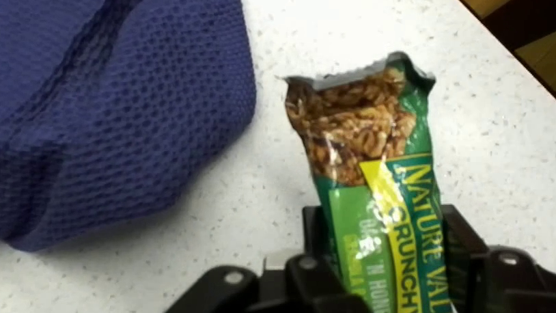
Operator: I need to know: is the spot at pixel x=58, y=80 over 50 centimetres from the camera?
Robot: No.
Operator: What's the depth to the spot at pixel x=141, y=171? No need to be exact.
Robot: Roughly 22 centimetres.
Operator: Can you tell how far the spot at pixel x=175, y=225 is from the camera? No need to be exact.
Robot: Roughly 27 centimetres.
